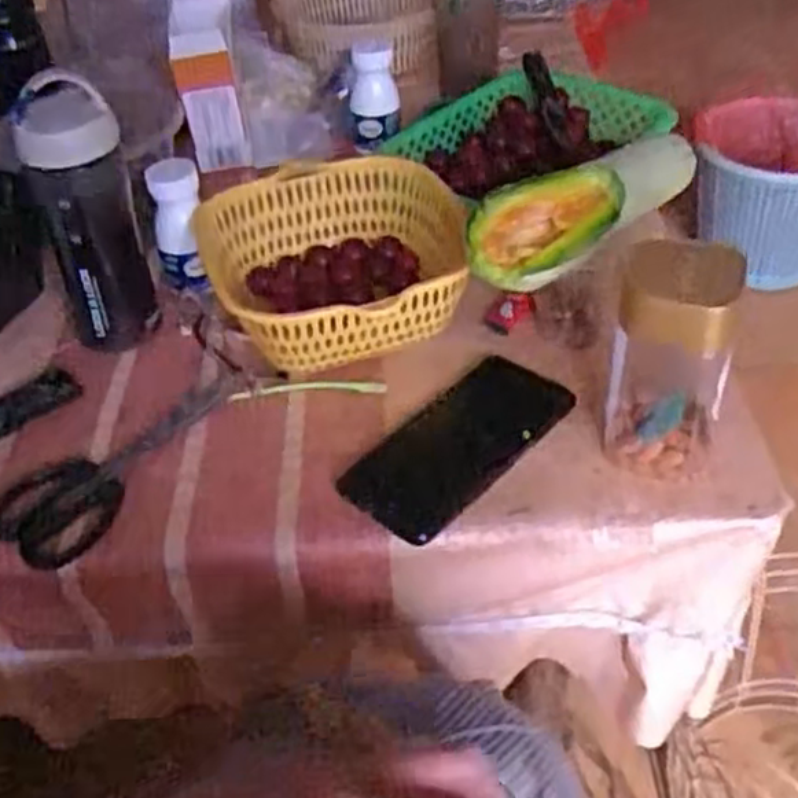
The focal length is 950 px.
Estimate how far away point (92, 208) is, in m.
0.639
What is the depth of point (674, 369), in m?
0.533
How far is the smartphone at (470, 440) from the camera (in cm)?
61.5
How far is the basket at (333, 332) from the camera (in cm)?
73.1
